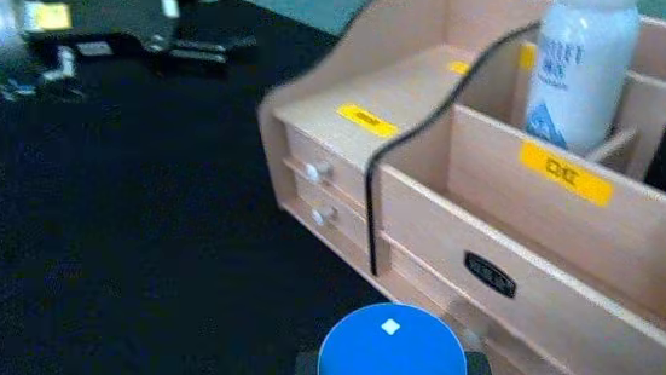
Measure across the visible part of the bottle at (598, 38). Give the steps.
Actual size ~ 4.2 cm
Edge pixels: (542, 22), (633, 48)
Size in pixels = sqrt((633 - 542)**2 + (48 - 22)**2) = 95 px
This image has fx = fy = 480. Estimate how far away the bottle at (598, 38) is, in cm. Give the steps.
Depth = focal length * actual size / size in pixels = 480 * 4.2 / 95 = 21.2 cm
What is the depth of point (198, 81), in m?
0.567
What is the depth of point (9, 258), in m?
0.348
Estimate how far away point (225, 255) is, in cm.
34.0
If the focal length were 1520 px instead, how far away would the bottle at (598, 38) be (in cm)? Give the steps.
Depth = focal length * actual size / size in pixels = 1520 * 4.2 / 95 = 67.2 cm
